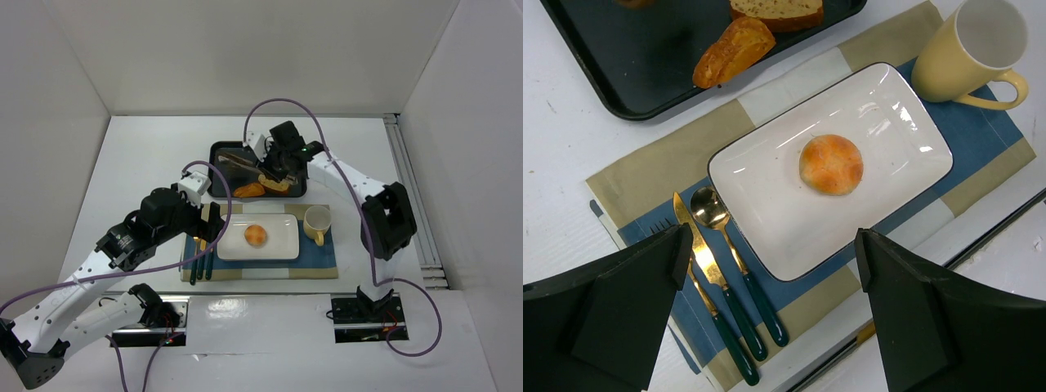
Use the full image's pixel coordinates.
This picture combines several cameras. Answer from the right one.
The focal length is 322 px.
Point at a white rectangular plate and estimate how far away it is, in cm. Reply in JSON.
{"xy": [768, 196], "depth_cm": 34.7}
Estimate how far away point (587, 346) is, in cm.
7.7
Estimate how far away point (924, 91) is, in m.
0.384
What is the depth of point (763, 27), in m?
0.347
